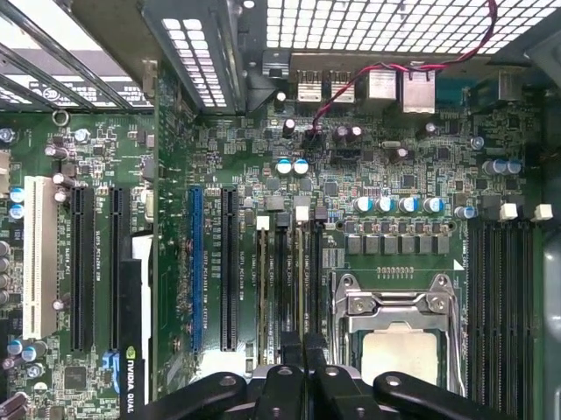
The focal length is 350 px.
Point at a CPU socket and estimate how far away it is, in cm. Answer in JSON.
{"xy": [394, 351], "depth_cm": 19.4}
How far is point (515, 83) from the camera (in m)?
0.182
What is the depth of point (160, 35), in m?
0.111
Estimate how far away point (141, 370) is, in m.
0.127
